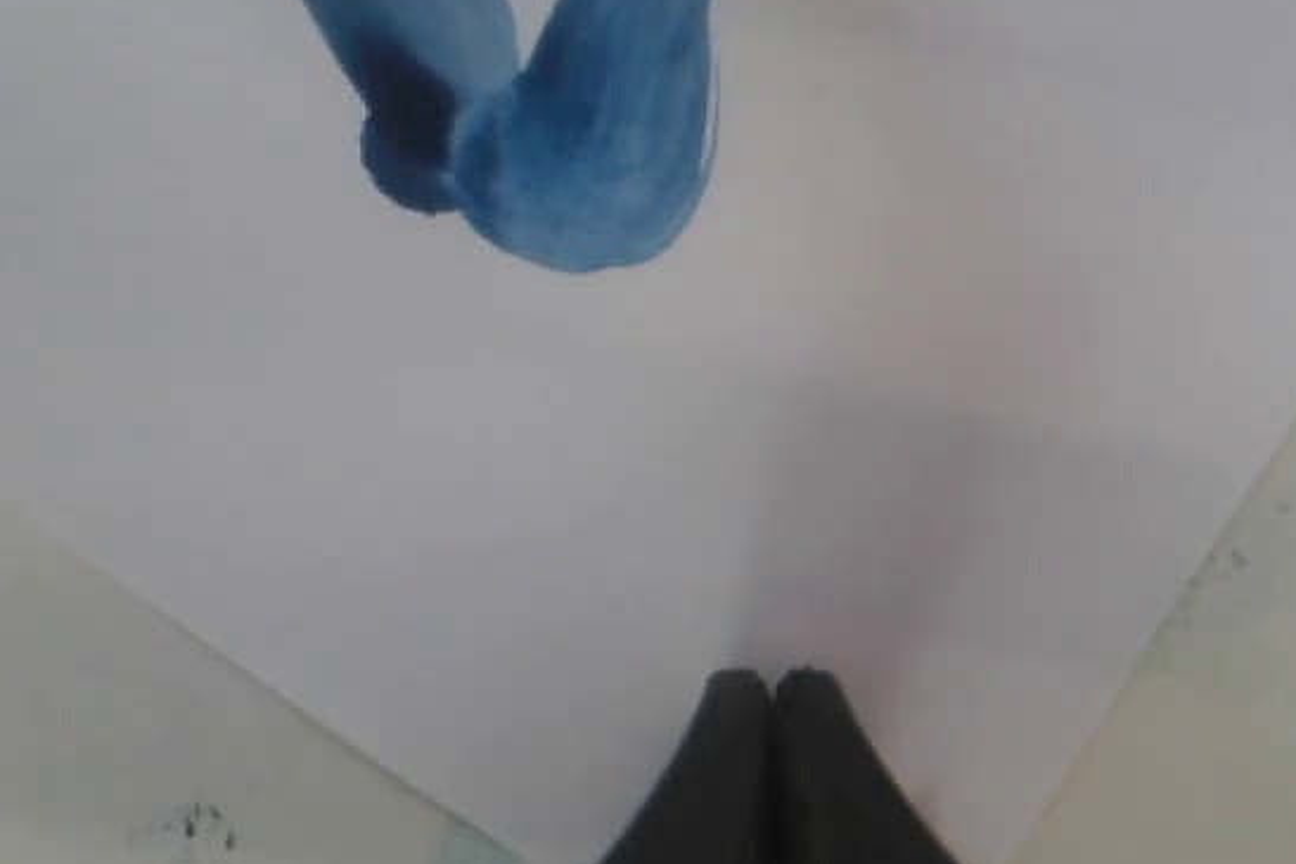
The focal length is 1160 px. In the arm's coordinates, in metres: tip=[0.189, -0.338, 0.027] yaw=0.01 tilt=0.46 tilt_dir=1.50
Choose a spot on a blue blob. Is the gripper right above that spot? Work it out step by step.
Blue blob: pixel (572, 157)
Spot straight below the gripper: (764, 742)
Offset right in the picture ≈ -0.023 m
Offset up in the picture ≈ 0.066 m
Picture right, in the arm's axes = (cos(yaw), sin(yaw)) = (cos(0.01), sin(0.01)) = (1.000, 0.010)
Picture up, in the arm's axes = (-sin(yaw), cos(yaw)) = (-0.010, 1.000)
Move = offset right × picture right + offset up × picture up = -0.023 × (1.000, 0.010) + 0.066 × (-0.010, 1.000) = (-0.024, 0.066) m
New position = tip + move = (0.189, -0.338) + (-0.024, 0.066) = (0.165, -0.272) m
Length of the move = √((-0.024)² + 0.066²) = 0.070 m
Lined up (within 0.02 m)? 0.070 ≥ 0.02, so no
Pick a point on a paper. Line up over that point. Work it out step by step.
Paper: pixel (1060, 202)
Spot straight below the gripper: (764, 742)
Offset right in the picture ≈ 0.035 m
Offset up in the picture ≈ 0.063 m
Picture right, in the arm's axes = (cos(yaw), sin(yaw)) = (cos(0.01), sin(0.01)) = (1.000, 0.010)
Picture up, in the arm's axes = (-sin(yaw), cos(yaw)) = (-0.010, 1.000)
Move = offset right × picture right + offset up × picture up = 0.035 × (1.000, 0.010) + 0.063 × (-0.010, 1.000) = (0.034, 0.063) m
New position = tip + move = (0.189, -0.338) + (0.034, 0.063) = (0.223, -0.275) m
Length of the move = √(0.034² + 0.063²) = 0.072 m
Already lined up (within 0.02 m)? 0.072 ≥ 0.02, so no
